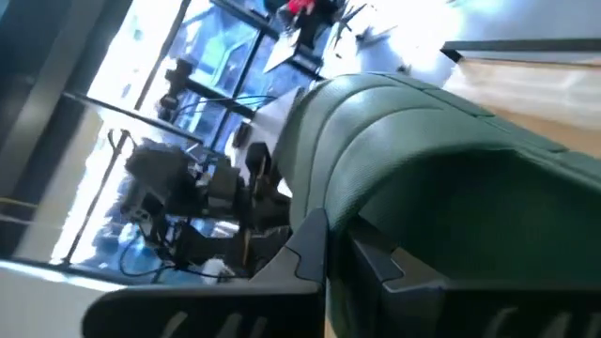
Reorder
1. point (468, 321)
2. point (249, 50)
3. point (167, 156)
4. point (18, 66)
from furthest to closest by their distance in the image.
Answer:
1. point (249, 50)
2. point (18, 66)
3. point (167, 156)
4. point (468, 321)

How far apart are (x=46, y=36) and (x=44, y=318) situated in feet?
7.934

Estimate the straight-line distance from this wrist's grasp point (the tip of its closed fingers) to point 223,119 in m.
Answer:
3.355

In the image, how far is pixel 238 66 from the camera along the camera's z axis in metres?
3.431

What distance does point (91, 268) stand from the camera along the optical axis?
291.4 cm

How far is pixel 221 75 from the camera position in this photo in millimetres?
3387

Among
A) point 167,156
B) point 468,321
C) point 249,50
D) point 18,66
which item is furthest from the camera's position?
point 249,50

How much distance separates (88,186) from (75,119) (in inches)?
24.80

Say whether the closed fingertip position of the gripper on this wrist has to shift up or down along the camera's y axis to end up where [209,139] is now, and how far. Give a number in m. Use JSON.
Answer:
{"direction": "up", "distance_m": 0.347}

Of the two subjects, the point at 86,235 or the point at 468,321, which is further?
the point at 86,235

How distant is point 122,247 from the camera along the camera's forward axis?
3009mm

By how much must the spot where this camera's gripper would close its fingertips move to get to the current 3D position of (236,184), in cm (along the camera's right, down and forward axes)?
(-10.9, 0.2, 32.4)

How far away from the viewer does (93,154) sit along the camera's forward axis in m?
2.872

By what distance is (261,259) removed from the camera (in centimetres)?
41.7

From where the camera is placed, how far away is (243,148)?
49.81 inches

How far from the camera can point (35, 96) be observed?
2560 mm

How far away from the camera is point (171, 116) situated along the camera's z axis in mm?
1019

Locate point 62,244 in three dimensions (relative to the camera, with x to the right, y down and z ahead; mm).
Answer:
(-2271, 696, 2820)

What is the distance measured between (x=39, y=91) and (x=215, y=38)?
166.4 centimetres

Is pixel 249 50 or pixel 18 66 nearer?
pixel 18 66

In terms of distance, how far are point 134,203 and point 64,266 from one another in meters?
3.263

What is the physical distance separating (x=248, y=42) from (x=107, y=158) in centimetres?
190.4

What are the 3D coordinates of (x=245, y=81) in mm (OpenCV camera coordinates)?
(-681, -1012, 3472)

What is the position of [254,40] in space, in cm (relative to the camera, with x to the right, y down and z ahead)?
(-58.4, -146.8, 345.6)

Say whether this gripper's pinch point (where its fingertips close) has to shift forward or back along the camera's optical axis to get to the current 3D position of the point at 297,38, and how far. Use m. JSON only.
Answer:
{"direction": "forward", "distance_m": 2.080}

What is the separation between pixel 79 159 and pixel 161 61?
1.236m
